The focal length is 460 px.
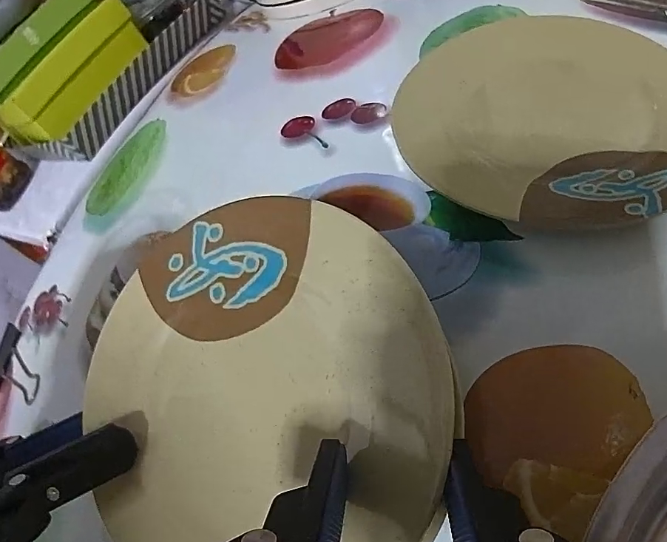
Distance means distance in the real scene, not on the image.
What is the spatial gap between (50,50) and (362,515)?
47.6 centimetres

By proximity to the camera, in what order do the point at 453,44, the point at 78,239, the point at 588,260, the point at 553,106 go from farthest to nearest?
the point at 78,239
the point at 453,44
the point at 553,106
the point at 588,260

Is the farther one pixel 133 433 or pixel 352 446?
pixel 133 433

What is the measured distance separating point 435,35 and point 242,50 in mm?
173

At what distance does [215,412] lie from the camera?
0.485 ft

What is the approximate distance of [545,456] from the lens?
0.396 ft

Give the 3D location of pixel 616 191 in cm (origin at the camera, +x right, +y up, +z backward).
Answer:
(10.1, 3.2, -14.1)

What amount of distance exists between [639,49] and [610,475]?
20.1 centimetres

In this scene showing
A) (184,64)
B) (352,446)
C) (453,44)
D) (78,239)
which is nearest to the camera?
(352,446)

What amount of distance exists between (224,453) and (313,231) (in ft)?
0.262

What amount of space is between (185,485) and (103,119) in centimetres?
36.1

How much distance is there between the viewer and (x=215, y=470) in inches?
5.49

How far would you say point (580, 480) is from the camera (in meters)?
0.112

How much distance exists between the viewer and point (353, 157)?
0.730 ft

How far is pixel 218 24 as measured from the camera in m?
0.437

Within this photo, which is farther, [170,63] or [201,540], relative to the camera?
[170,63]

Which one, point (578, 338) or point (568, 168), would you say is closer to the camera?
point (578, 338)

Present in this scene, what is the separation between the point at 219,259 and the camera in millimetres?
166

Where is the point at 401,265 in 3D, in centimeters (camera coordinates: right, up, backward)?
(2.0, 0.2, -13.4)

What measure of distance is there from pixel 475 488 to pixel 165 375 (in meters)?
0.121

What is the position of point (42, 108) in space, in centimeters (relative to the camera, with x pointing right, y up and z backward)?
(-28.5, 16.7, -35.7)

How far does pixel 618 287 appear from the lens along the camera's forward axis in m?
0.138

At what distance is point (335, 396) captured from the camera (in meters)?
0.131
